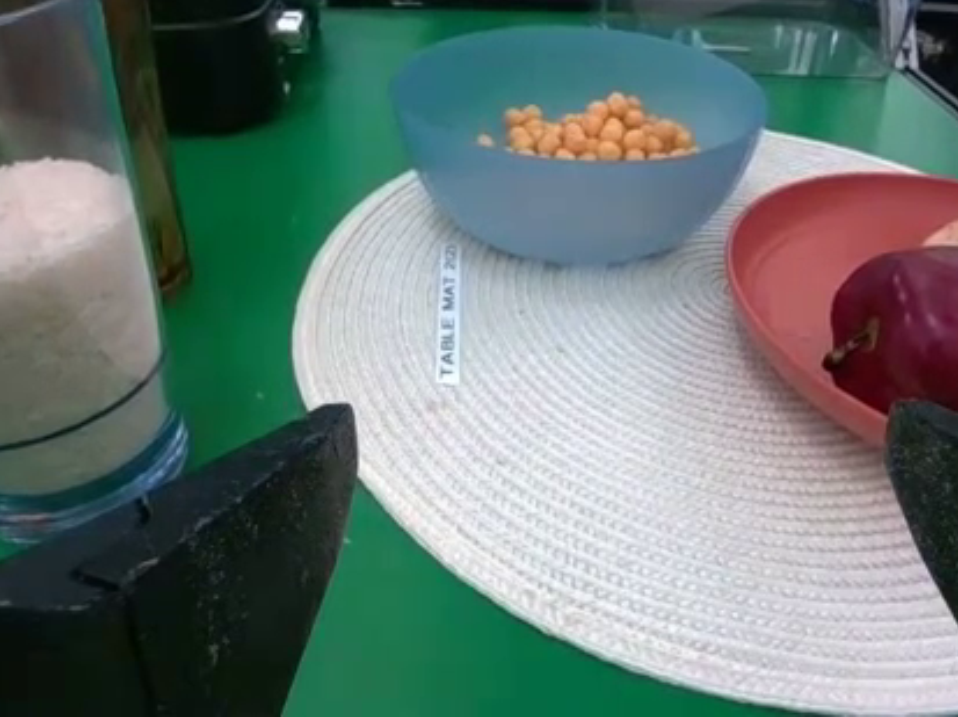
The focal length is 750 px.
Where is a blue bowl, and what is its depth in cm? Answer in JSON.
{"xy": [555, 209], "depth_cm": 30.3}
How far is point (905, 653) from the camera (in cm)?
20.3
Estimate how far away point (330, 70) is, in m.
0.544
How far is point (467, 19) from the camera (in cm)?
66.0
